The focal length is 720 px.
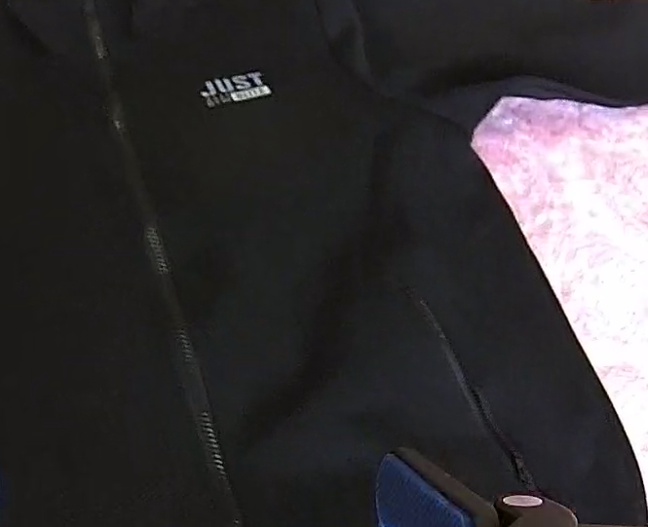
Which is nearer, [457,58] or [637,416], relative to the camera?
[637,416]

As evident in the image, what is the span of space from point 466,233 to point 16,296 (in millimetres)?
295

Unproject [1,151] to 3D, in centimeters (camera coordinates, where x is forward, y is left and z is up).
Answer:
(49.3, 23.1, 8.5)

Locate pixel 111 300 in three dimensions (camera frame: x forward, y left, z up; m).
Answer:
(0.438, 0.130, -0.023)

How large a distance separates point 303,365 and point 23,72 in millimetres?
322

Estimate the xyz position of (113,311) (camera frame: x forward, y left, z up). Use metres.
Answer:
(0.434, 0.128, -0.029)

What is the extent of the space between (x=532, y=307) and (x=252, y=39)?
0.299 m

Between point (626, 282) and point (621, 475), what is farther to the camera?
point (626, 282)

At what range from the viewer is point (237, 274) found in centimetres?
45.5

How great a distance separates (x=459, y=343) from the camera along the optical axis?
0.441m

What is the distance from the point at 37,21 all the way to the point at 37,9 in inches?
0.51

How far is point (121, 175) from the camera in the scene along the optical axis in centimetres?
48.8

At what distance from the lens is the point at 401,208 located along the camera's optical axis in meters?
0.490

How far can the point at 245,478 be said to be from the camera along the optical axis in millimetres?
392

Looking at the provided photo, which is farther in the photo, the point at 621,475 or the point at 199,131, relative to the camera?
the point at 199,131

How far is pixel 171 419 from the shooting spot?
405mm

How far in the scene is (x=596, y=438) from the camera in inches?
16.16

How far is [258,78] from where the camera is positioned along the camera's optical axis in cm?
54.7

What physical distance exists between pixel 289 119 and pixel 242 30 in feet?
0.337

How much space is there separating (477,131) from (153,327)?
297 mm

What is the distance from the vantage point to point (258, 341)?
0.434 meters
